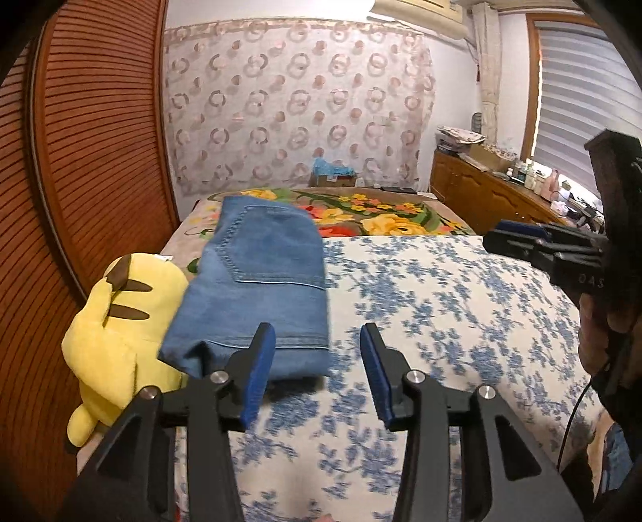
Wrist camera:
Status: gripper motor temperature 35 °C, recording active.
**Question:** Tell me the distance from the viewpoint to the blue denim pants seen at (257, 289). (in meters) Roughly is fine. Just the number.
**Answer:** 0.25

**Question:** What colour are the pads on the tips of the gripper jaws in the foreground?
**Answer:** Blue

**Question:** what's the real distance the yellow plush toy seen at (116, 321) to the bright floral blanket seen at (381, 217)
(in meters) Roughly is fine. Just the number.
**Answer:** 1.13

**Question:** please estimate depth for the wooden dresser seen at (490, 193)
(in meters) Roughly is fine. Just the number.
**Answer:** 1.44

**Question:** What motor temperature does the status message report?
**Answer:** 35 °C

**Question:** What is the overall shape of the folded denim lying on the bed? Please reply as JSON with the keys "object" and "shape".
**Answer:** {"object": "folded denim", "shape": "roughly rectangular"}

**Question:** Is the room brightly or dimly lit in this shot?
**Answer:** Brightly lit

